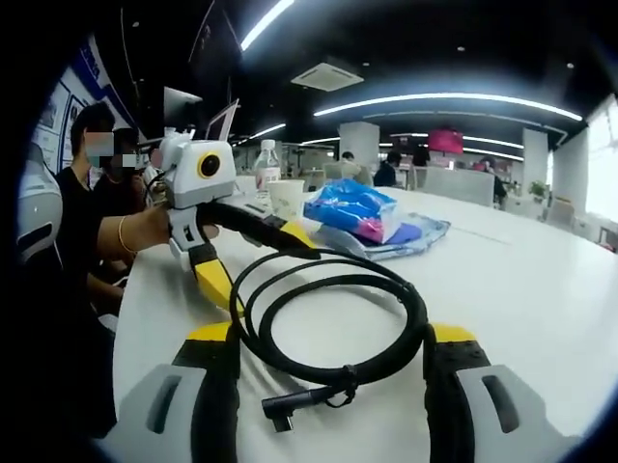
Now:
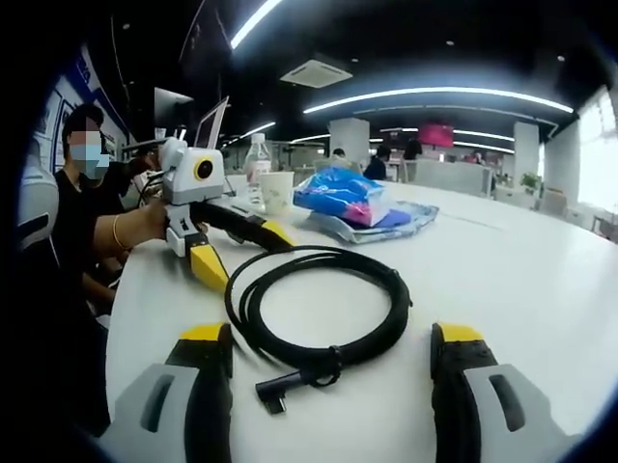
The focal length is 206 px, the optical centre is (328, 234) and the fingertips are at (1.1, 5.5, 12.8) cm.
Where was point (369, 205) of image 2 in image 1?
[381, 222]
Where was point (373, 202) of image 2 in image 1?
[385, 218]
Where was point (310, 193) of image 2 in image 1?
[321, 205]
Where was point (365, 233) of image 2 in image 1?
[376, 251]
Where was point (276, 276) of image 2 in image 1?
[286, 296]
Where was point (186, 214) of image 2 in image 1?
[192, 219]
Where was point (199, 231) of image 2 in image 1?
[205, 241]
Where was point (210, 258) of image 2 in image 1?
[217, 277]
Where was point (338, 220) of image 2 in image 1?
[349, 235]
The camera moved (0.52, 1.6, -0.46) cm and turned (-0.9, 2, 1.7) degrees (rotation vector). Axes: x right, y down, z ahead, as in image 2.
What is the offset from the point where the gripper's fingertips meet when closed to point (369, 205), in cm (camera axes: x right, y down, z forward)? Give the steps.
In image 1: (381, 222)
Lens distortion: too large to triangulate
Estimated depth ≈ 27.1 cm
Right of the camera = (x - centre x) × depth / focal length = (369 - 328) × 27.1 / 206 = 5.4 cm
Down from the camera = (y - centre y) × depth / focal length = (205 - 234) × 27.1 / 206 = -3.8 cm
From the fingertips = (right, down, depth) - fingertips = (5.4, -3.8, 27.1) - (1.1, 5.5, 12.8) = (4.3, -9.3, 14.3) cm
Would the fingertips close on that exact spot? no
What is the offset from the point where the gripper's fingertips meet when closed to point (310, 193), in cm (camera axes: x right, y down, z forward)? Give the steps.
In image 1: (321, 205)
Lens distortion: small
With the camera's turn undone = (321, 205) rotated by (0.9, -2, -1.7) degrees = (313, 202)
Shift in y = 202 - 193 = 9 px, too small to triangulate
Estimated depth ≈ 30.9 cm
Right of the camera ≈ -2.7 cm
Down from the camera ≈ -6.3 cm
From the fingertips = (right, down, depth) - fingertips = (-2.7, -6.3, 30.9) - (1.1, 5.5, 12.8) = (-3.8, -11.8, 18.1) cm
Would the fingertips close on that exact spot? no
